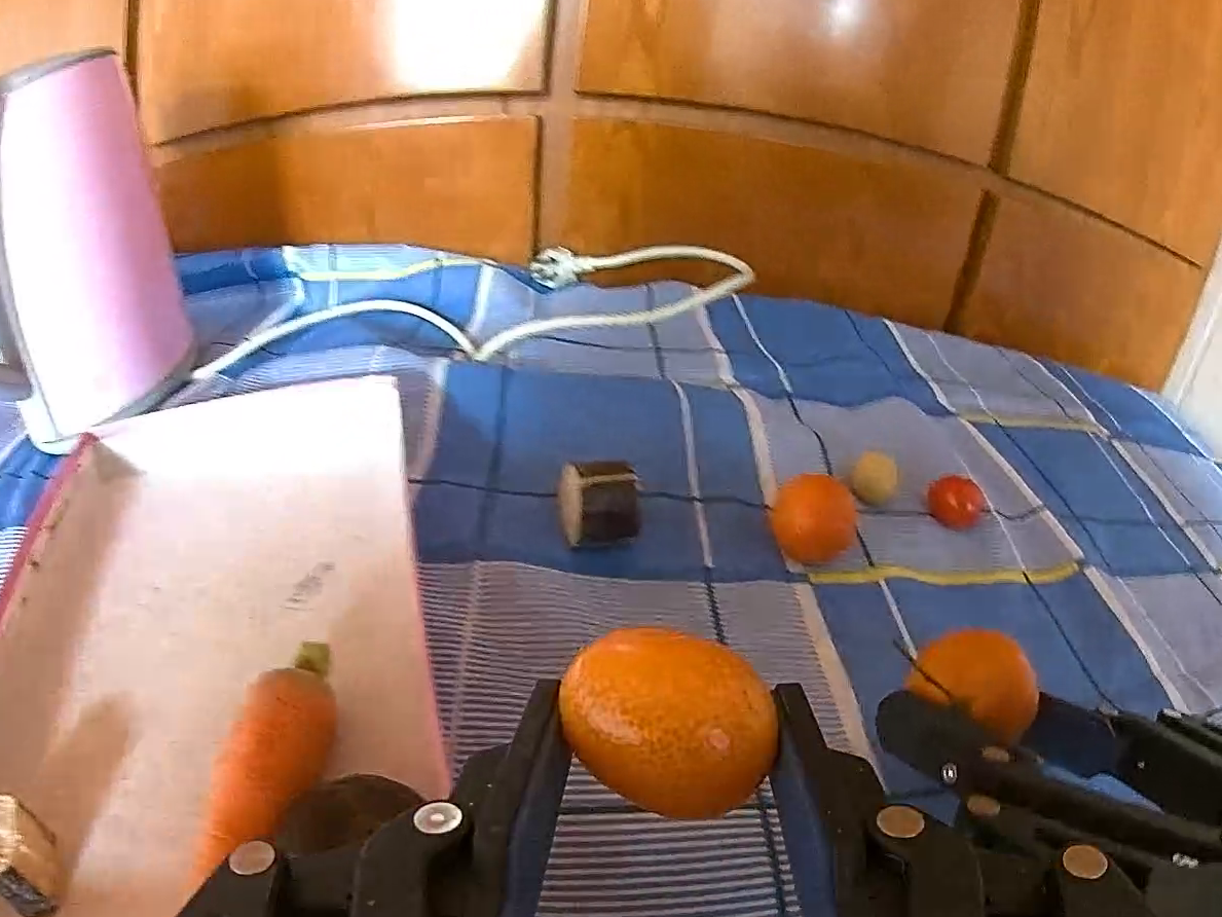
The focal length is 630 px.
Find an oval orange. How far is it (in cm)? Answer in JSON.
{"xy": [668, 718], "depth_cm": 9.8}
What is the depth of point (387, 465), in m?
0.273
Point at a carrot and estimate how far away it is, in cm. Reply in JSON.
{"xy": [273, 756], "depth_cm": 13.9}
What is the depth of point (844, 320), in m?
0.478
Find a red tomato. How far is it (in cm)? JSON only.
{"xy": [954, 496], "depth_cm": 30.3}
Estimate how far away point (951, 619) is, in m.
0.256
